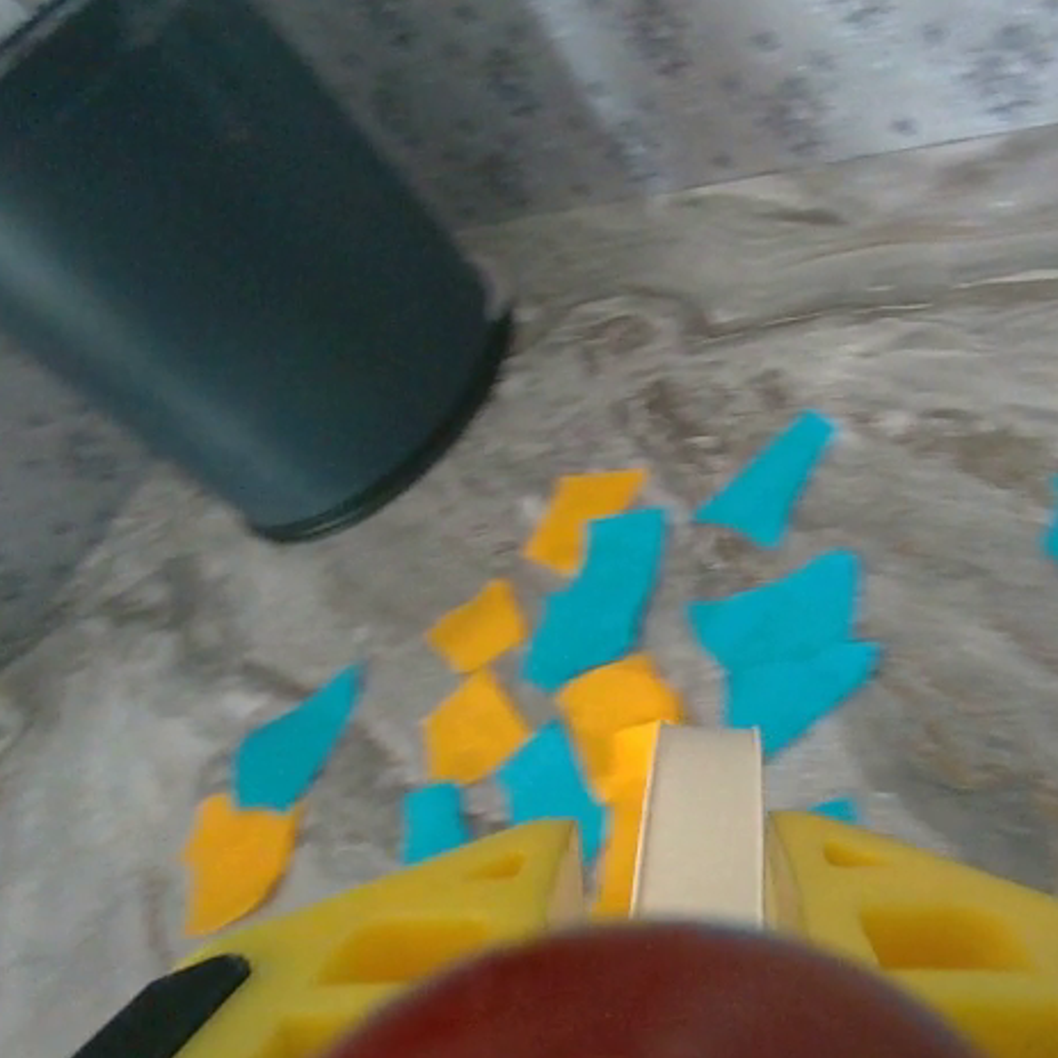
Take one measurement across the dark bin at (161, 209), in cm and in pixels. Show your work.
Physical size ≈ 19.9 cm
Opposite edges: (70, 379), (356, 131)
Size in the image = √((356 − 70)² + (379 − 131)²) = 379 px
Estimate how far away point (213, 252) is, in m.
0.424
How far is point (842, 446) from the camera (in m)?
0.388
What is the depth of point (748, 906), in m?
0.083
